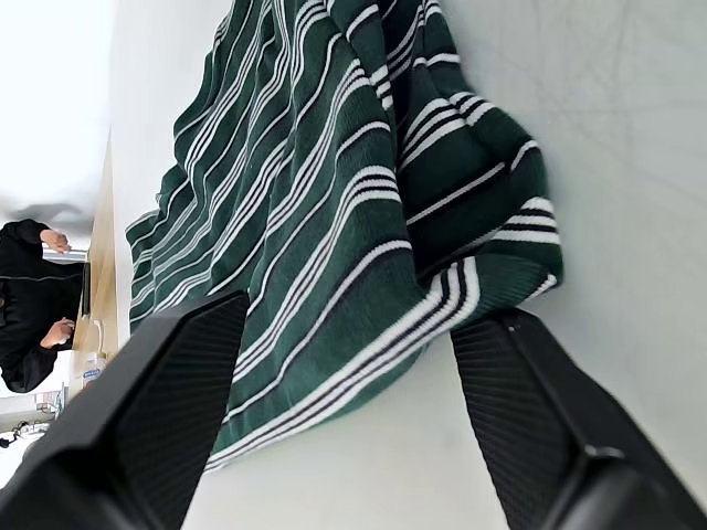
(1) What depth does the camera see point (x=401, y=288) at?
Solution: around 86 mm
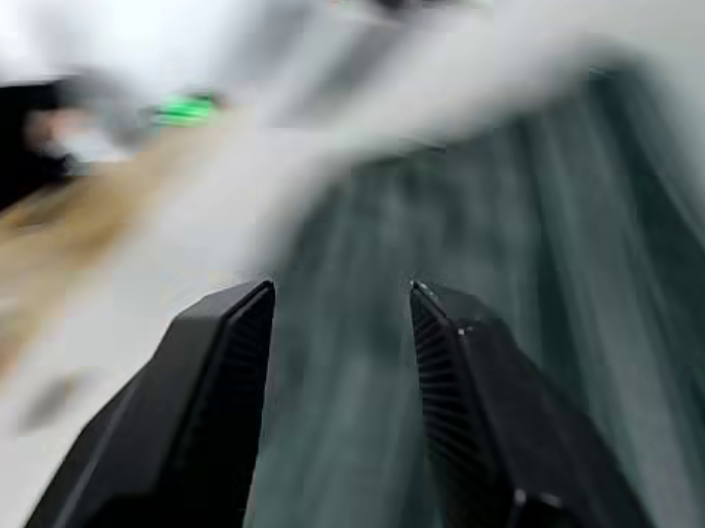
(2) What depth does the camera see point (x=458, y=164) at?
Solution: around 263 mm
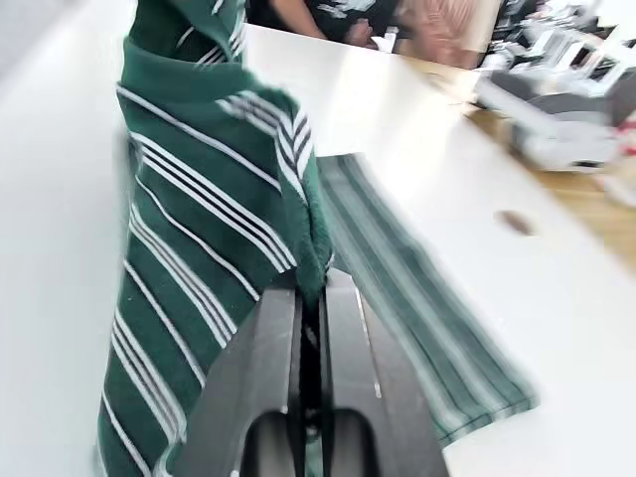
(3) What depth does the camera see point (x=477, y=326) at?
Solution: around 252 mm
